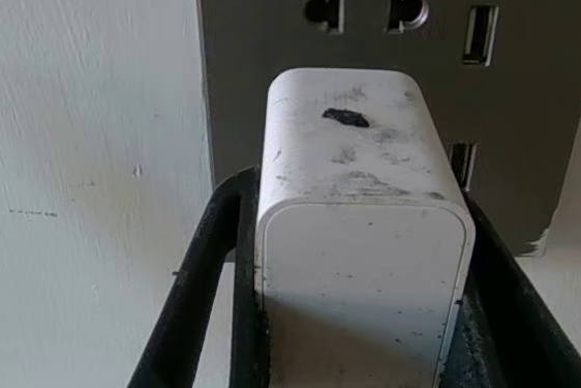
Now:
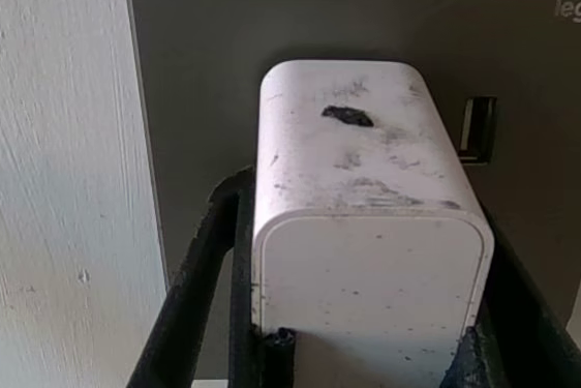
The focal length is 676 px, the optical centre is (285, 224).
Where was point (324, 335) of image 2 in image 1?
moved
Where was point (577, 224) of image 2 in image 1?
[563, 121]
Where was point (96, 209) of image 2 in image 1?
[151, 109]
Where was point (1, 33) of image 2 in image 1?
out of view
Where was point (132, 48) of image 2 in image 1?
out of view
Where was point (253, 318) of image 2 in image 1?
on the gripper
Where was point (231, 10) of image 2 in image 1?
out of view
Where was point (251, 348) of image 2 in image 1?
on the gripper
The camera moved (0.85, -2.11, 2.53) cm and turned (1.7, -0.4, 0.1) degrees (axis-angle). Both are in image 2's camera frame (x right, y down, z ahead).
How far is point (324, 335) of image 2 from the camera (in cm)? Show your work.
In image 1: it moved, so can't triangulate
Depth by eye ≈ 9.8 cm
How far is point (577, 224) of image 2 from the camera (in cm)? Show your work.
In image 1: (563, 121)
Lens distortion: small
Without the rotation = (563, 121) rotated by (-1.7, 0.4, -0.1) degrees = (567, 141)
Parallax in y = 141 - 224 = -83 px
Pixels from centre = 141 - 224 = -83 px
Depth = (focal length · move down - pixels from centre · move ahead) / parallax = (676 · (-2.11) - (-83) · 2.53) / (-83) = (-1426.36 - (-209.99)) / (-83) = -1216.37 / (-83) = 14.7 cm
